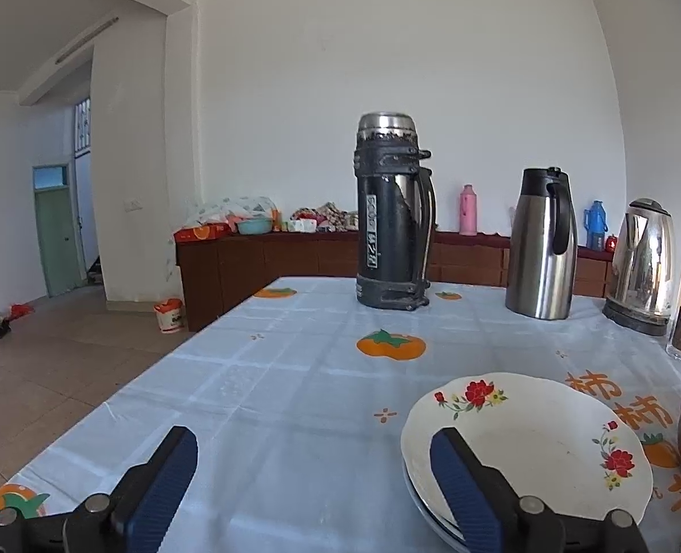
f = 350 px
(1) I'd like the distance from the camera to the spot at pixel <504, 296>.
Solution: 0.666 meters
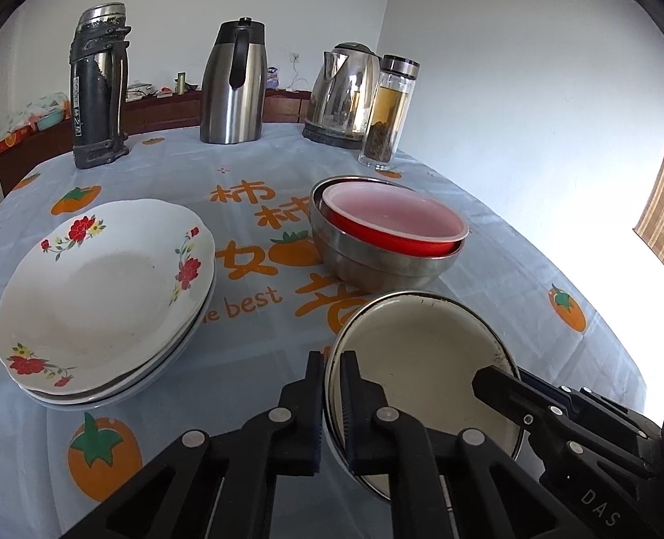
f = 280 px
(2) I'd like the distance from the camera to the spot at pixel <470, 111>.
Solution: 1.492 meters
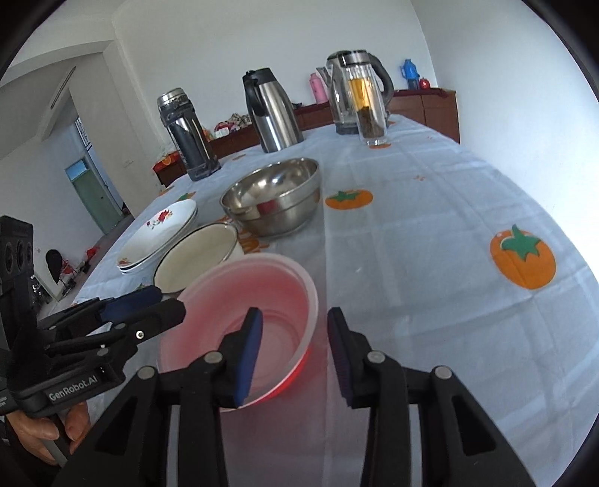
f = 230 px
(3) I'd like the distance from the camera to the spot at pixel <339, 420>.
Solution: 0.110 meters
